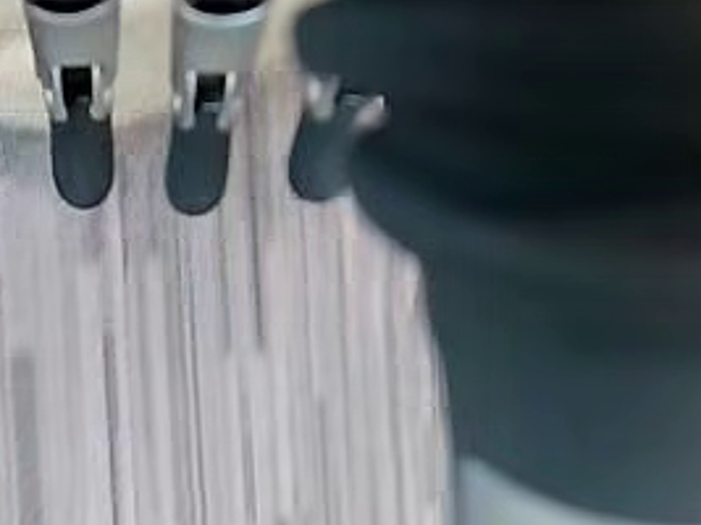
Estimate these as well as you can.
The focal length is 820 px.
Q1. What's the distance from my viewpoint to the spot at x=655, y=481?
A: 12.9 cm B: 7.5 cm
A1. B

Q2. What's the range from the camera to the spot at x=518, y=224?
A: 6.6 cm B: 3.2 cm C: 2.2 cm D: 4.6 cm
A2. A

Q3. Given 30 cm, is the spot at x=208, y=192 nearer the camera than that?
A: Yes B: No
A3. A

